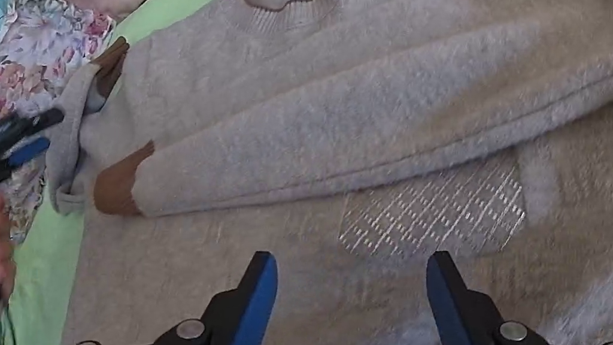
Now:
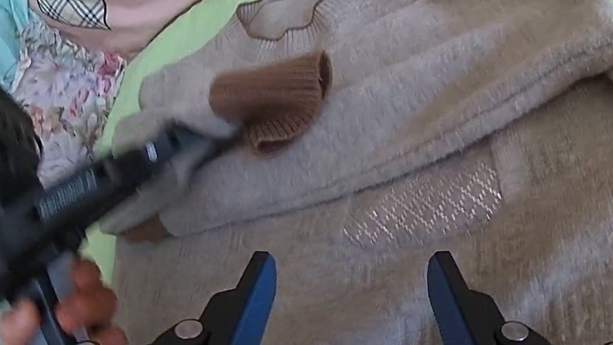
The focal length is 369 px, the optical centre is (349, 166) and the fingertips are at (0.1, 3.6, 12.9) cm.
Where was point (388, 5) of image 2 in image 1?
out of view
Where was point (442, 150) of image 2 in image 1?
[462, 154]
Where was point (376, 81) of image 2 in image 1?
[390, 66]
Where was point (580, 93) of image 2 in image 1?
out of view
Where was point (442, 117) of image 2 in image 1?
[465, 117]
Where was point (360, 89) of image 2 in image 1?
[370, 73]
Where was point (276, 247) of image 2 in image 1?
[261, 245]
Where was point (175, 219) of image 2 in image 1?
[147, 197]
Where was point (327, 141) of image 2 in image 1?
[326, 127]
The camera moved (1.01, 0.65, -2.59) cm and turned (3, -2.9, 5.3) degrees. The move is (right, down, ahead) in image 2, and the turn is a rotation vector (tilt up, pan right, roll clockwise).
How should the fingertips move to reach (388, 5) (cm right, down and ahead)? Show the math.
Same point in image 1: out of view, so can't triangulate
Depth ≈ 26.2 cm
Right of the camera ≈ 3.0 cm
Down from the camera ≈ -12.2 cm
From the fingertips = (right, down, depth) - fingertips = (3.0, -12.2, 26.2) - (0.1, 3.6, 12.9) = (2.9, -15.8, 13.3) cm
Between the fingers? no
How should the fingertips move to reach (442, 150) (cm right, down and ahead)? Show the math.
Same point in image 1: (462, 154)
Lens distortion: small
Corrected for the turn = (462, 154) rotated by (-3, 2.9, -5.3) degrees = (482, 162)
Parallax in x = 482 - 442 = 40 px
Pixels from centre = 482 - 349 = 133 px
Depth = (focal length × move right - pixels from centre × move ahead) / parallax = (369 × 1.01 - 133 × (-2.59)) / 40 = (372.69 - (-344.47)) / 40 = 717.16 / 40 = 17.9 cm
Right of the camera = (x - centre x) × depth / focal length = (442 - 349) × 17.9 / 369 = 4.5 cm
Down from the camera = (y - centre y) × depth / focal length = (150 - 166) × 17.9 / 369 = -0.8 cm
From the fingertips = (right, down, depth) - fingertips = (4.5, -0.8, 17.9) - (0.1, 3.6, 12.9) = (4.4, -4.4, 5.0) cm
Between the fingers? no
